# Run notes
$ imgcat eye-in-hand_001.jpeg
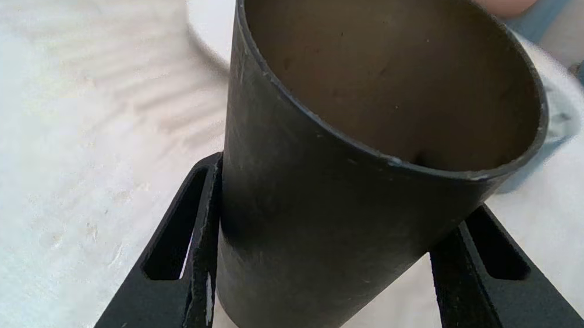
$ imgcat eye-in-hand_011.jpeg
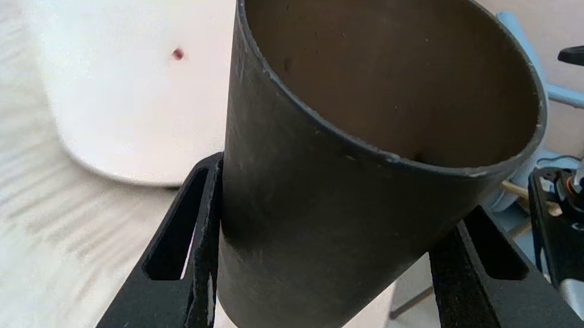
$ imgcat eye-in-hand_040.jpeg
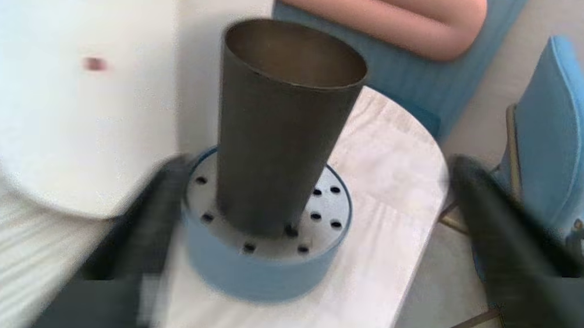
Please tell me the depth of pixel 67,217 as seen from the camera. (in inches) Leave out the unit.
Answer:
12
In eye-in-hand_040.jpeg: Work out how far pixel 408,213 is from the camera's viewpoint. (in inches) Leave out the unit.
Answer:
15
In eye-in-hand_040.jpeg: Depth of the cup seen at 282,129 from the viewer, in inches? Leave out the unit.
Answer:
8
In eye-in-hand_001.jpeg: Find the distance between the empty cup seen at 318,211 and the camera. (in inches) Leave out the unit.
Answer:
4
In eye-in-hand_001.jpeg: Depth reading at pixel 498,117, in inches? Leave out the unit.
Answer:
5
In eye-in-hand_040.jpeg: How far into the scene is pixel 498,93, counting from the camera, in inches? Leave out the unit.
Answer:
46
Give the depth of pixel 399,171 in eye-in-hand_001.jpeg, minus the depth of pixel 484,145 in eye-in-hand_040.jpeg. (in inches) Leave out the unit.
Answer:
-47
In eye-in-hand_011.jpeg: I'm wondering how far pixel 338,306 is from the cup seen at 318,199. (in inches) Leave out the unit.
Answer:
2
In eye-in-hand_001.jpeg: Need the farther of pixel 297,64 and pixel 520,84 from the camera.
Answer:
pixel 297,64
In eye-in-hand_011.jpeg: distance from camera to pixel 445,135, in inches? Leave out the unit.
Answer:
5
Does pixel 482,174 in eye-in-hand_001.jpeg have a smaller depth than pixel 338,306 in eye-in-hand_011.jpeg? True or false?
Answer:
True.
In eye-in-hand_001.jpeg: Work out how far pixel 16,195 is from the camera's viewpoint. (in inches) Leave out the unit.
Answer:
8
